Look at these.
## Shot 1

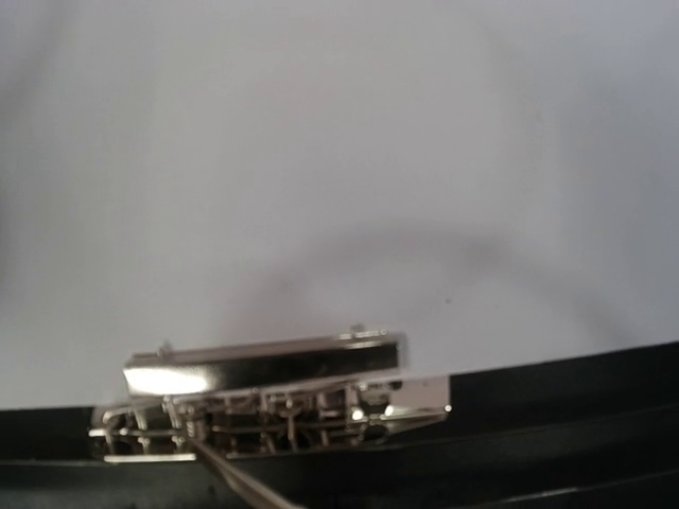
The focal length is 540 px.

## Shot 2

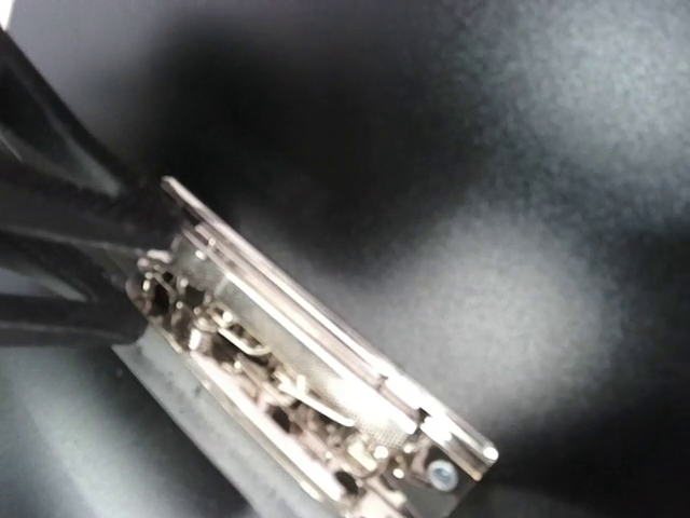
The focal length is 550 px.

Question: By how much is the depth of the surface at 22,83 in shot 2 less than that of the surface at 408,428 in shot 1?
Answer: 22mm

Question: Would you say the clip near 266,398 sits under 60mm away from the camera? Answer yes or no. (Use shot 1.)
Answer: No

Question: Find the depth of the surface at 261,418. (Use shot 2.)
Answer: 130mm

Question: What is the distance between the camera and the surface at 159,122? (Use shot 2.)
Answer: 145mm

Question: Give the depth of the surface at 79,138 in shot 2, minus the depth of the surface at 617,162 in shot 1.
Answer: -27mm

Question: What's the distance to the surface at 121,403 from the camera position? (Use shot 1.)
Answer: 140mm

